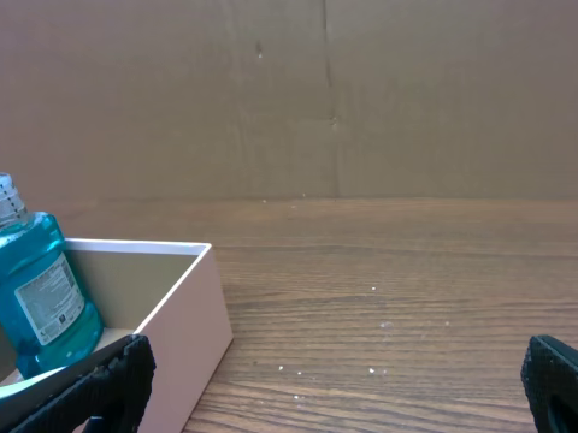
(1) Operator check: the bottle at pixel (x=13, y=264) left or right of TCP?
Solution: left
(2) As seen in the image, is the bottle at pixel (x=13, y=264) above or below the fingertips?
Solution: The bottle at pixel (x=13, y=264) appears above the fingertips in the image.
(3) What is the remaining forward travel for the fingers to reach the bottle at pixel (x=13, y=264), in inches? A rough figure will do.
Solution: Estimated 7 inches.
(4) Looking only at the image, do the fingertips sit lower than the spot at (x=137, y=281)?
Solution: Yes.
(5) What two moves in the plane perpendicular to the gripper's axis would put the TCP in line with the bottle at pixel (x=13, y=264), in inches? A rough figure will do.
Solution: It's 9 inches left and 3 inches down in the gripper's frame.
